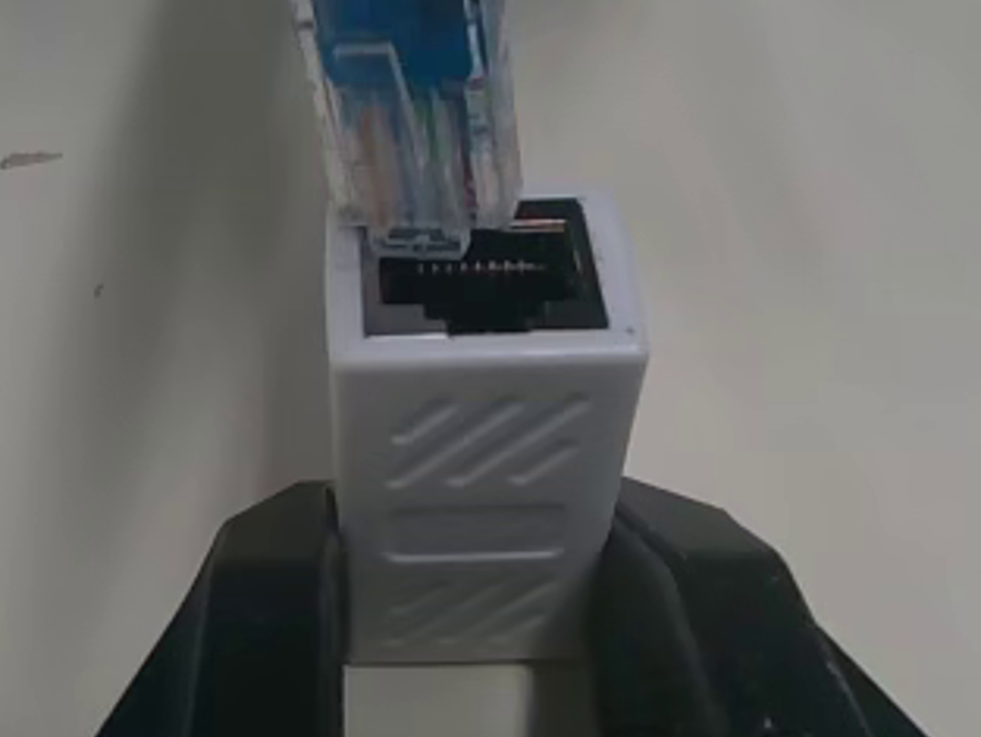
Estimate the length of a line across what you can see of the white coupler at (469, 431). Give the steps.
Physical span ≈ 1.9 cm
Opposite edges: (336, 439), (631, 423)
Span in pixels = √((631 − 336)² + (439 − 423)²) = 295 px
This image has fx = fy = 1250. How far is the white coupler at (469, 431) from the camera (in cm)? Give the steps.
Distance = focal length × physical span ÷ span in pixels = 1250 × 1.9 ÷ 295 = 8.1 cm
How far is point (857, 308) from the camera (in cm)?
12.2
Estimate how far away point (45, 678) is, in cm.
9.9
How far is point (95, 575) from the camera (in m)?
0.105
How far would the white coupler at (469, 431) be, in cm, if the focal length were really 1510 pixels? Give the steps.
Distance = focal length × physical span ÷ span in pixels = 1510 × 1.9 ÷ 295 = 9.7 cm
